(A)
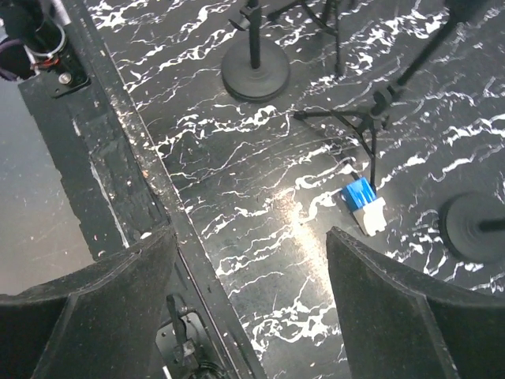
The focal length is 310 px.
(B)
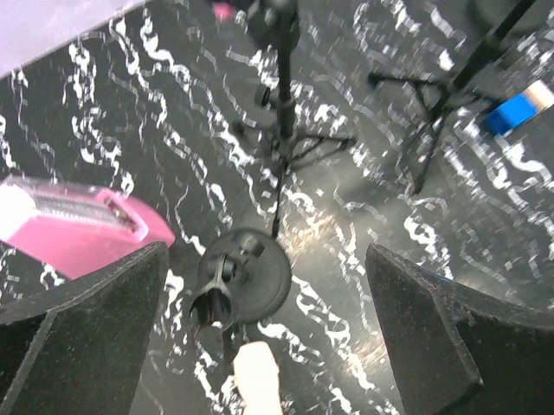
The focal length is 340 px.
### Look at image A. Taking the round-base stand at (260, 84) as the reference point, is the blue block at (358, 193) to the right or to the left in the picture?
right

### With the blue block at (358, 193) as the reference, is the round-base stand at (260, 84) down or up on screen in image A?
up

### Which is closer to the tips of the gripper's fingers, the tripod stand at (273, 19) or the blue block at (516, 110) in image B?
tripod stand

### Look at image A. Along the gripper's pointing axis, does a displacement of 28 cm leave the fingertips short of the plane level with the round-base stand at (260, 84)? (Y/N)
Y.

